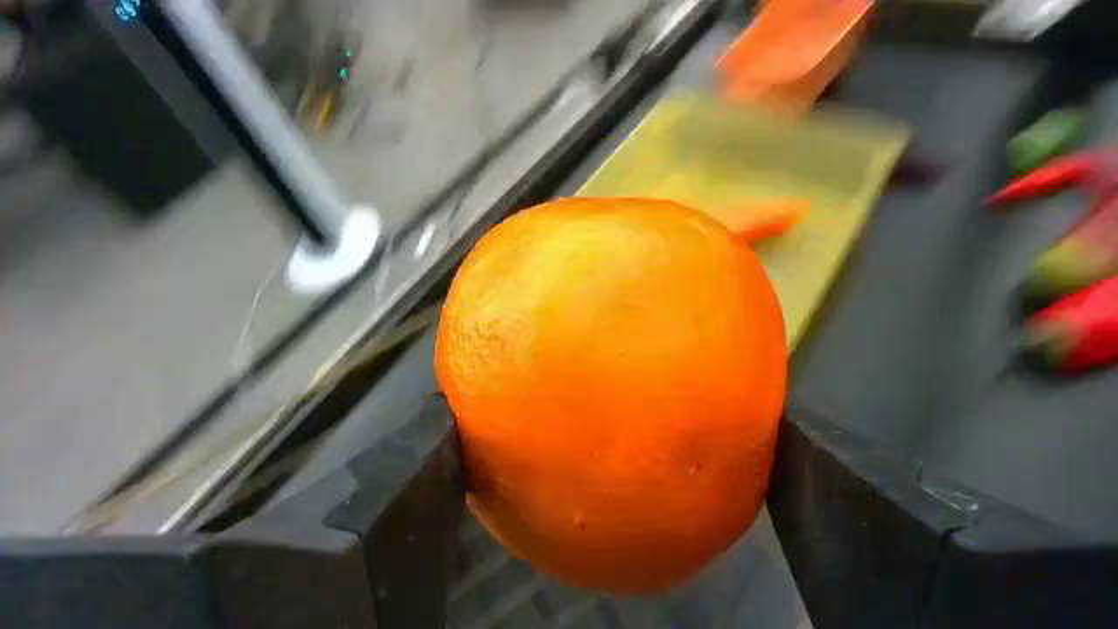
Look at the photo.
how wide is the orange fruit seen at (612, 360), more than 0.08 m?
Nope

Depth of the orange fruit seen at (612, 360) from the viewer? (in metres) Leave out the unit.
0.083

